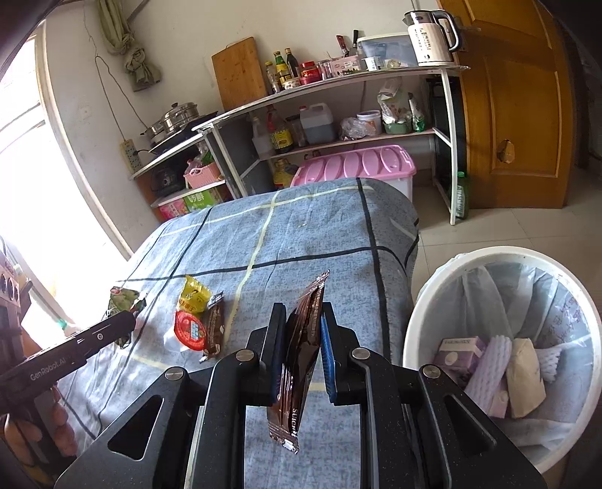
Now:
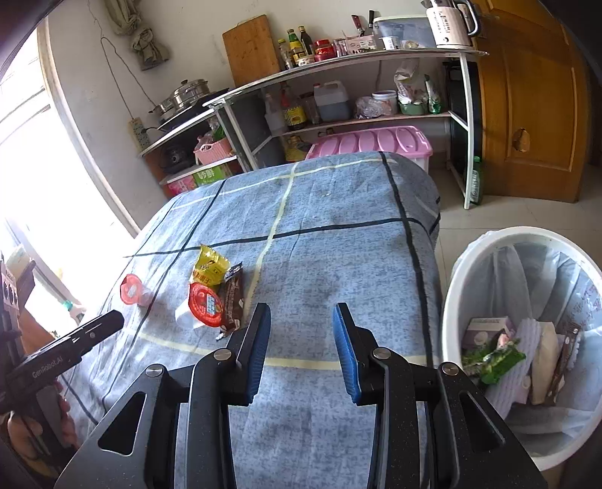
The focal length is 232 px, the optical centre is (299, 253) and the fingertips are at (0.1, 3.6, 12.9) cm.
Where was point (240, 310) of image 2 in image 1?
[220, 335]
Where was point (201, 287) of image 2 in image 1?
[186, 314]
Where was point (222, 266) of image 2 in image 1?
[205, 295]
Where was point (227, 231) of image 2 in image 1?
[211, 260]
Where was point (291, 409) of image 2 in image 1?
[263, 423]
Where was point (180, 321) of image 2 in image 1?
[168, 345]
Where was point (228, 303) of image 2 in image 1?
[210, 329]
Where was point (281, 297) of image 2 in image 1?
[257, 324]
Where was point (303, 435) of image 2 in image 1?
[274, 446]
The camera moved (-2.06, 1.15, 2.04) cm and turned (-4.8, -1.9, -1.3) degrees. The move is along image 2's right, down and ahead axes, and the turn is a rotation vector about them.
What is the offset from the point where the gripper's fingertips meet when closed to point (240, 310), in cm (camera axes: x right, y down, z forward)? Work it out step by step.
In image 1: (220, 335)
Lens distortion: too large to triangulate
Depth ≈ 21.7 cm
Right of the camera ≈ -5.8 cm
Down from the camera ≈ 5.5 cm
Offset = (right, down, depth) − fingertips = (-5.8, 5.5, 21.7) − (0.1, 3.6, 12.9) = (-5.9, 1.9, 8.8) cm
Is that point where the fingertips would close? no
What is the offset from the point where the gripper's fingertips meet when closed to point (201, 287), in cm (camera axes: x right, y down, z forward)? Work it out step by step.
In image 1: (186, 314)
Lens distortion: too large to triangulate
Depth ≈ 21.4 cm
Right of the camera ≈ -9.7 cm
Down from the camera ≈ 3.4 cm
Offset = (right, down, depth) − fingertips = (-9.7, 3.4, 21.4) − (0.1, 3.6, 12.9) = (-9.8, -0.2, 8.5) cm
Is that point where the fingertips would close? no
